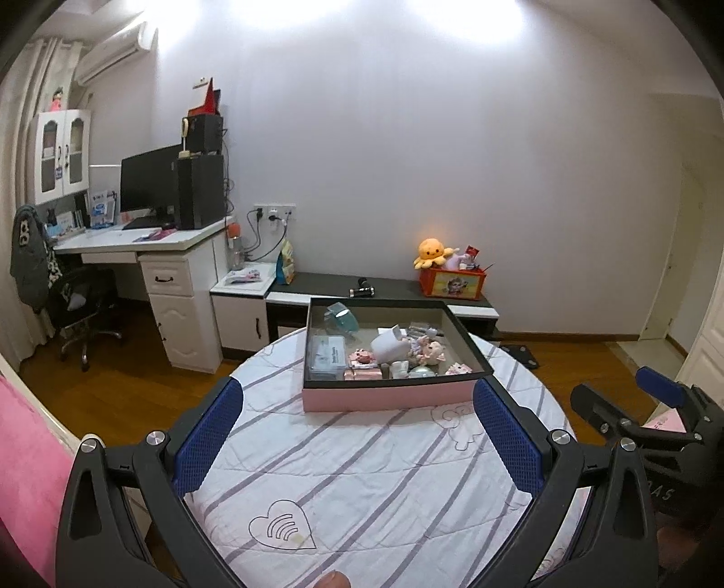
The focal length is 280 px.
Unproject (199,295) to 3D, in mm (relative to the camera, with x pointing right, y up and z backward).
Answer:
(-726, 11, -1159)

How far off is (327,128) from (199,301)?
108.1cm

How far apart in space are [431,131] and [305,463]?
5.016 feet

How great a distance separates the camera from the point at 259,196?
4.689 ft

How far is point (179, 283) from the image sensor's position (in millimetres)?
1074

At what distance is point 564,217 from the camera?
4.637 feet

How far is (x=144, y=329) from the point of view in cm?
154.7

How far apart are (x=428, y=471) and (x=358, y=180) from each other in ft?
4.564

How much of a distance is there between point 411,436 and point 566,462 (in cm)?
31.4

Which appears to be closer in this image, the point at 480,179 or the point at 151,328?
the point at 480,179

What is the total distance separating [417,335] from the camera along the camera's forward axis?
535mm

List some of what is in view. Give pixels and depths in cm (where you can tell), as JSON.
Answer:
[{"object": "white desk", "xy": [150, 248], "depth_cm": 99.4}, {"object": "striped quilt", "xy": [362, 475], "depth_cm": 27.5}, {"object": "clear flat case", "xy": [326, 357]}, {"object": "orange toy box", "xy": [452, 280], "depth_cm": 139.4}, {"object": "doll", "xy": [429, 351], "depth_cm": 44.7}, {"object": "clear bottle", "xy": [341, 316]}]

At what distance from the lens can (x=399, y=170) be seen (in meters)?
1.366

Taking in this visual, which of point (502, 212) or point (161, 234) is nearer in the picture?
point (161, 234)

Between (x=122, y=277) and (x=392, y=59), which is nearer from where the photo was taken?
(x=392, y=59)

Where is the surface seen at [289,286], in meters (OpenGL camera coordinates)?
(-0.340, 0.055, -1.427)

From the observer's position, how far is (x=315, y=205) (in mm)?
1455

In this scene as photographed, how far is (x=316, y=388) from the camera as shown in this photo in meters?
0.345
